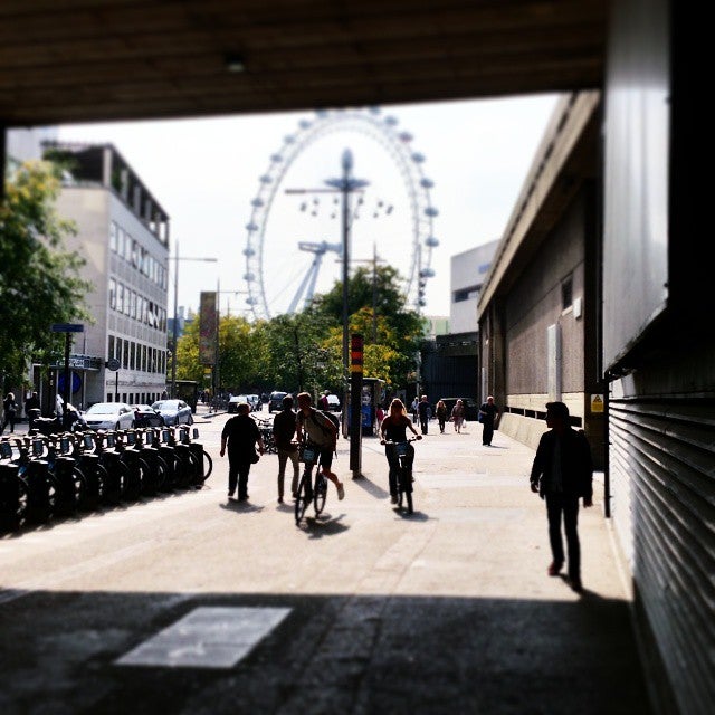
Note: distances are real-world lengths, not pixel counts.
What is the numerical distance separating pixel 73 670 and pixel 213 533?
21.0 feet

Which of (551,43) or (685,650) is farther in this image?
(551,43)

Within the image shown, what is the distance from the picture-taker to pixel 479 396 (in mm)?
61969

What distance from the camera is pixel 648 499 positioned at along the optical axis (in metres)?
7.42

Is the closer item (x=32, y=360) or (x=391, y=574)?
(x=391, y=574)

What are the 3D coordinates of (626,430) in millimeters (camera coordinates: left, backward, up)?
(-2849, -10570, -776)

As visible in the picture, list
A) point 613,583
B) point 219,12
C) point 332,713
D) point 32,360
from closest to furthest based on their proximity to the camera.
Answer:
point 332,713 → point 219,12 → point 613,583 → point 32,360

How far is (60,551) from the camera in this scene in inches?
446

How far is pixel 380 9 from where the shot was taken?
24.5 ft

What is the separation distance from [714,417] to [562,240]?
21.8 meters

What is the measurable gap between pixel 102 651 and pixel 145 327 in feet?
227

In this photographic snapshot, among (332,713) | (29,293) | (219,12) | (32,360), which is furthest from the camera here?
(32,360)

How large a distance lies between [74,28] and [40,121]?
7.34 ft

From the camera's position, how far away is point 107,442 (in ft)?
55.2

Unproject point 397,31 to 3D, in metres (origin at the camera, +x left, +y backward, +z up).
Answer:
(-0.31, -7.89, 2.58)

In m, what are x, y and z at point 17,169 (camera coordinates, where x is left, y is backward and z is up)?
(2.76, -8.08, 1.53)

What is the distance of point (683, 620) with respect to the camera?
468 cm

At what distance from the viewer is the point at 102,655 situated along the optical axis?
6.66 m

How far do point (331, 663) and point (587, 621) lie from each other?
2.28m

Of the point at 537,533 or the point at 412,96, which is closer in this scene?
the point at 412,96

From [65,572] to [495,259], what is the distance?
32.2 meters

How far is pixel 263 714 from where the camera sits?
5.33 metres

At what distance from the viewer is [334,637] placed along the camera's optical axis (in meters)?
7.09
